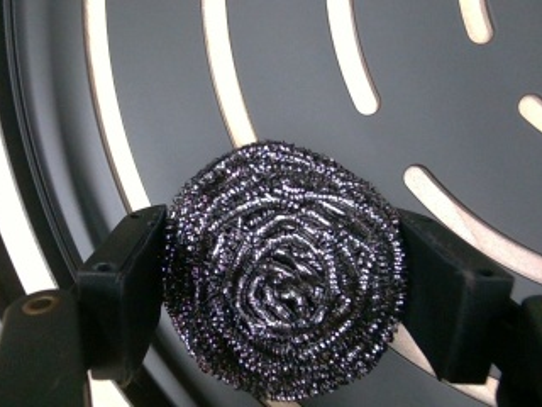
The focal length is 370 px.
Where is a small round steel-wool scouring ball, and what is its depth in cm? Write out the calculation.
Location: (285, 268)
Edge pixels: (165, 271), (405, 271)
Size in the image = 405 - 165 = 240 px
Real size ~ 4.7 cm
Distance = focal length * real size / size in the image = 370 * 4.7 / 240 = 7.2 cm
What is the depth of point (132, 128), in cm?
12.2
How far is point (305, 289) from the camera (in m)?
0.067
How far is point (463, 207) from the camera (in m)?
0.115
